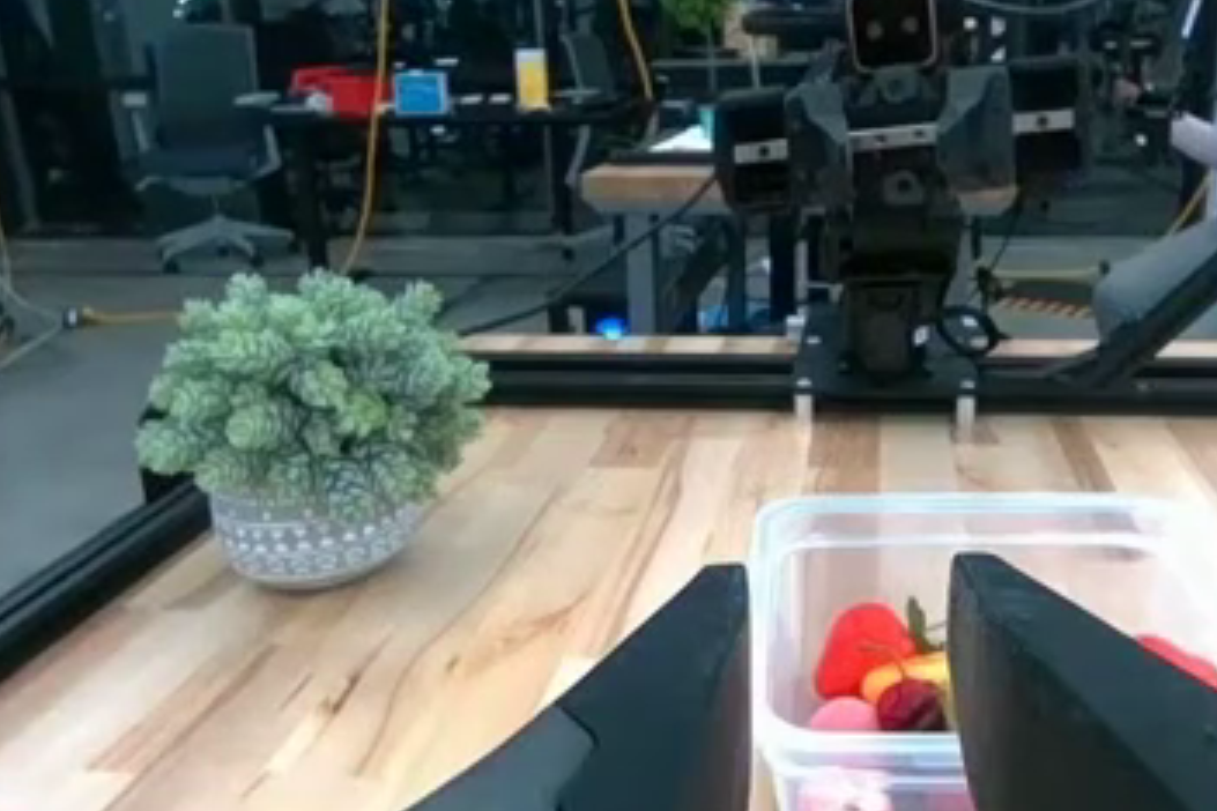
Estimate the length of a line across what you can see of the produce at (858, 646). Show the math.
Physical size ≈ 3.8 cm
Edges: (816, 679), (899, 617)
Apparent size = √((899 - 816)² + (679 - 617)²) = 104 px
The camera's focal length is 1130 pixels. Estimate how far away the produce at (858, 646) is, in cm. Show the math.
Distance from the camera = focal length × physical size / apparent size = 1130 × 3.8 / 104 = 41.3 cm
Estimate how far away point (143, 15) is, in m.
4.296
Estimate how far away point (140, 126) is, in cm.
446.0
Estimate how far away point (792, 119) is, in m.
0.569
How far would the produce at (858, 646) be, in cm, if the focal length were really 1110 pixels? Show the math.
Distance from the camera = focal length × physical size / apparent size = 1110 × 3.8 / 104 = 40.6 cm
